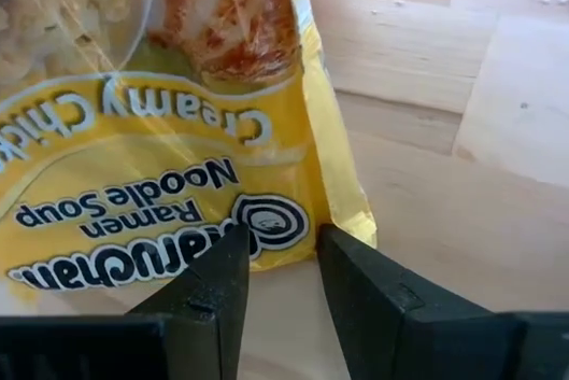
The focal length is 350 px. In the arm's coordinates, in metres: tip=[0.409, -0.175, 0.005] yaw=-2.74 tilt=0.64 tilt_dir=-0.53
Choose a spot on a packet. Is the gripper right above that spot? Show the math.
Packet: pixel (130, 128)
Where the gripper would land: (293, 244)
Offset right in the image ~ -0.034 m
Offset up in the image ~ 0.032 m
Image right, in the arm's axes = (cos(yaw), sin(yaw)) = (cos(-2.74), sin(-2.74)) = (-0.920, -0.391)
Image up, in the arm's axes = (-sin(yaw), cos(yaw)) = (0.391, -0.920)
Move = offset right * image right + offset up * image up = -0.034 * (-0.920, -0.391) + 0.032 * (0.391, -0.920) = (0.044, -0.016) m
Goal = tip + move = (0.409, -0.175) + (0.044, -0.016) = (0.453, -0.191) m
Distance to move = sqrt(0.044**2 + (-0.016)**2) = 0.047 m
Lined up (within 0.02 m)? 0.047 >= 0.02, so no
